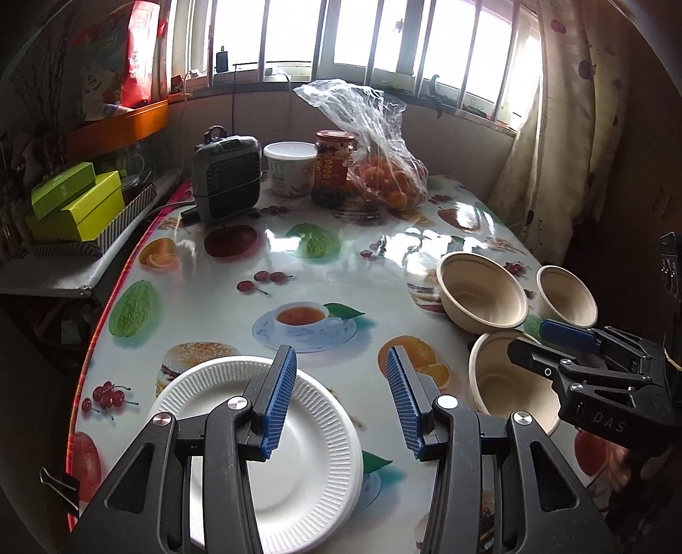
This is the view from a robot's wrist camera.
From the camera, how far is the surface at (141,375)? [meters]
It's roughly 0.20 meters from the lens.
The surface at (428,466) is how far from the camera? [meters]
Maybe 0.18 meters.
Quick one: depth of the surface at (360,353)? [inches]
Depth: 10 inches.
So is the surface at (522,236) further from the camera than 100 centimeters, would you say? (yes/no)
No
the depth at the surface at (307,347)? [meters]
0.26 meters or so.
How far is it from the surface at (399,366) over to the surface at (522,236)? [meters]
Approximately 0.67 meters.
